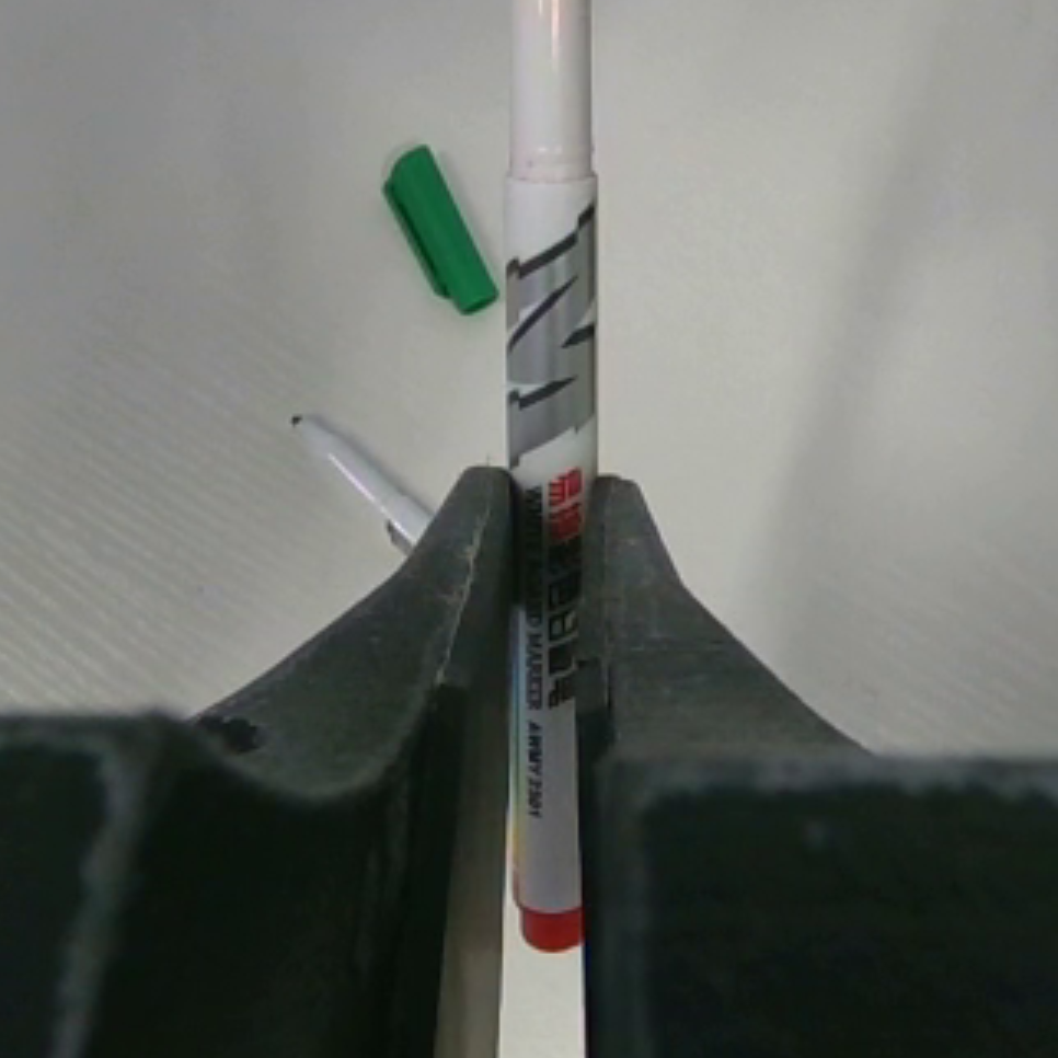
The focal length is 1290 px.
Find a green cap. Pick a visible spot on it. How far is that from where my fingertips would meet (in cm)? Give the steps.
Where the fingertips would meet: pixel (624, 519), depth ≈ 14.9 cm
Green cap: pixel (415, 192), depth ≈ 30.8 cm
Ahead = object depth - fingertip depth = 30.8 - 14.9 = 15.9 cm
Right of the fingertips ≈ -4.9 cm
Down from the fingertips ≈ -5.8 cm
Straight-line distance = √(ahead² + right² + down²) = √(15.9² + (-4.9)² + (-5.8)²) = 17.6 cm
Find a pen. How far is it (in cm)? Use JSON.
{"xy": [366, 471], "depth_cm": 29.4}
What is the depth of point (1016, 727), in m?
0.307
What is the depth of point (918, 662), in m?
0.307
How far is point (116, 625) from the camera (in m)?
0.277
